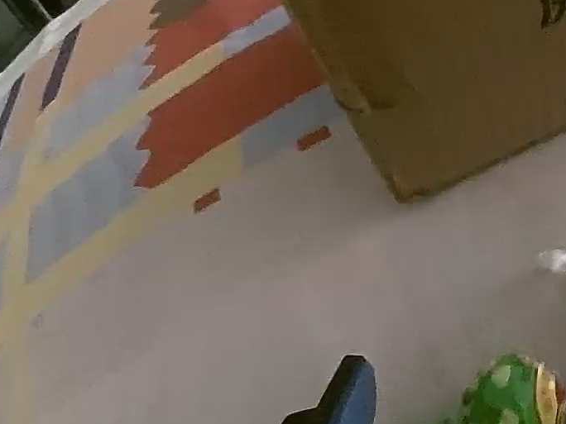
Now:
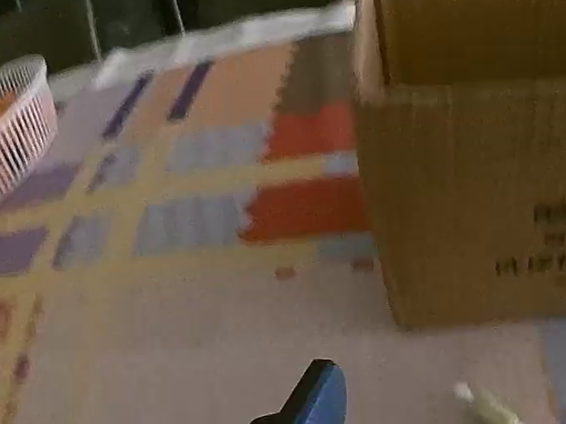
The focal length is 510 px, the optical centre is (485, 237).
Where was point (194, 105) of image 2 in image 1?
[65, 76]
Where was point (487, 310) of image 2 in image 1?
[540, 112]
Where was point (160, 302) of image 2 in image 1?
[67, 321]
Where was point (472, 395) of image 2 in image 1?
out of view
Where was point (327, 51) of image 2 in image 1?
out of view
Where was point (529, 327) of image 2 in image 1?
out of view
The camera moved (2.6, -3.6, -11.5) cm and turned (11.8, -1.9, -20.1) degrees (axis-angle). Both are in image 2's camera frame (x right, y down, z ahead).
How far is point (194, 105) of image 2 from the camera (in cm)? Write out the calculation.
In image 1: (65, 76)
Lens distortion: too large to triangulate
Estimated depth ≈ 44.2 cm
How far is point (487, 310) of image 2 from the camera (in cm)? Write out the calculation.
In image 1: (540, 112)
Lens distortion: small
With the camera's turn undone = (540, 112) rotated by (-11.8, 1.9, 20.1) degrees = (576, 246)
Disparity in x = 576 − 487 = 89 px
Pixels from centre = 576 − 485 = 91 px
Depth = (focal length × move right − pixels from centre × move ahead) / disparity = (510 × 2.6 − 91 × (-11.5)) / 89 = (1326 − (-1046.5)) / 89 = 2372.5 / 89 = 26.7 cm
